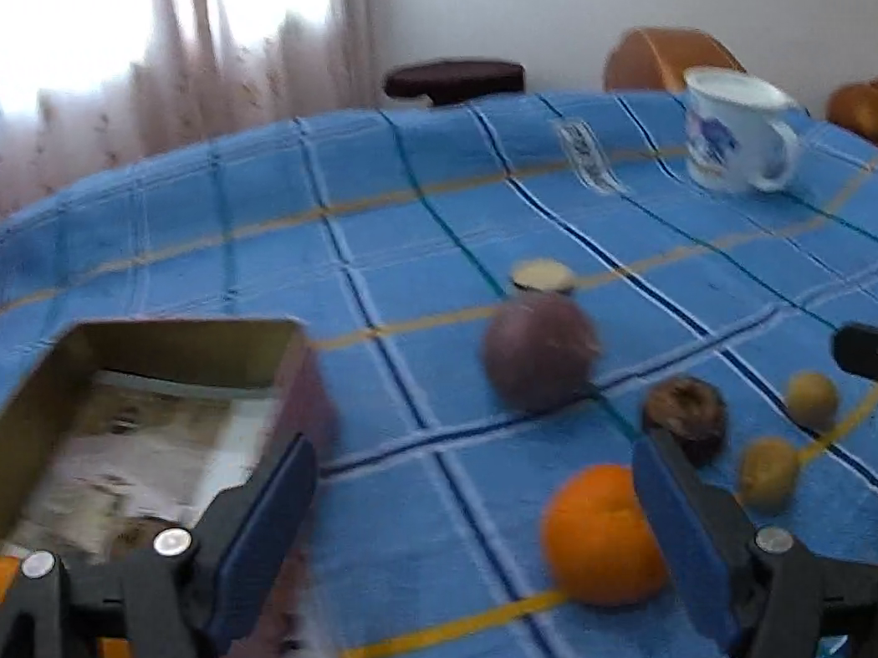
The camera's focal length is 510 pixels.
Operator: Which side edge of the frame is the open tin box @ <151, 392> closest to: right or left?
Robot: left
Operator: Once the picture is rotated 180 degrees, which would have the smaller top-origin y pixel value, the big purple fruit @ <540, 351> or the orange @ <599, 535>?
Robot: the orange
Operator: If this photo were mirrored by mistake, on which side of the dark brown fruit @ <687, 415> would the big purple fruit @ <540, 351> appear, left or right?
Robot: right
